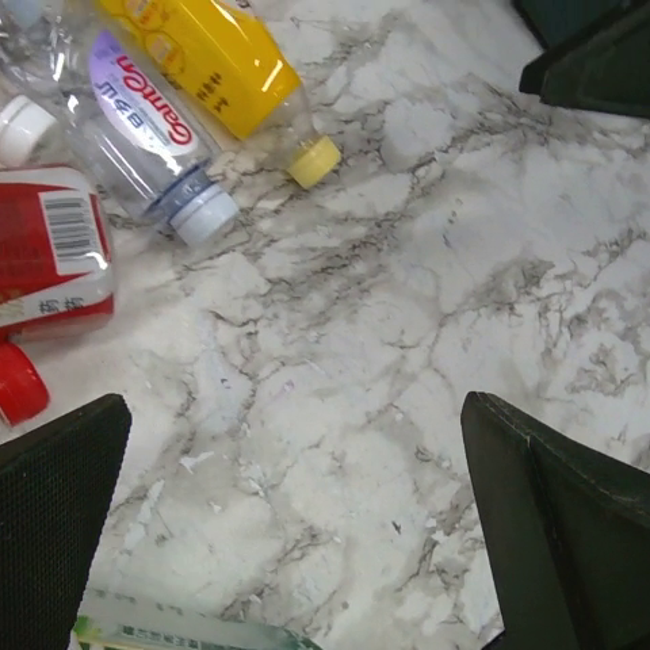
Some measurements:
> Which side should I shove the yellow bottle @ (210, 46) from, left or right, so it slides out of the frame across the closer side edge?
Right.
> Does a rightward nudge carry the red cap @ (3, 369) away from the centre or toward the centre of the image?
Toward the centre.
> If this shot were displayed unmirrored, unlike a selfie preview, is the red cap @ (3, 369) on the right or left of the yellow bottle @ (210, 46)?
Left.
